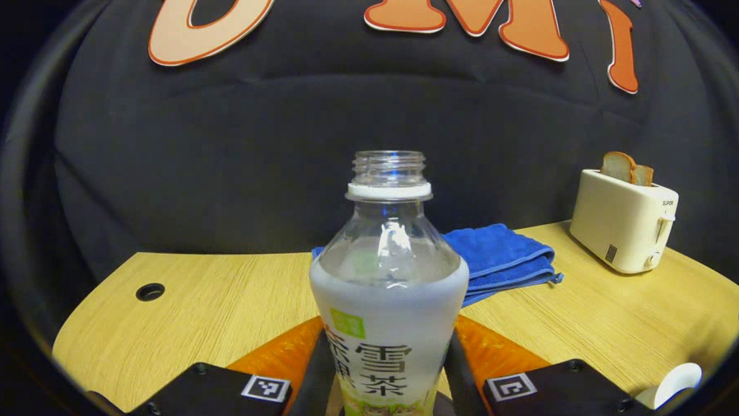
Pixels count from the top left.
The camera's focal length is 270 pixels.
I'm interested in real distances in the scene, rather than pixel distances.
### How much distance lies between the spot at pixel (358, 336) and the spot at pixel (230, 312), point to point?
0.263m.

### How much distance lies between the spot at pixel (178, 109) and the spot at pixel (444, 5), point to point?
0.485m.

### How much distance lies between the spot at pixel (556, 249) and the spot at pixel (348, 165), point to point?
0.391m.

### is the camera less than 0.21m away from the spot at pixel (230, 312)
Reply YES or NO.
NO.

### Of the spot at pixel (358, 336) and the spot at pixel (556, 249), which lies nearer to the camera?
The spot at pixel (358, 336).

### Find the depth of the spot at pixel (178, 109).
0.330m.

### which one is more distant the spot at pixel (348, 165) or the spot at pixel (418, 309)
The spot at pixel (348, 165).

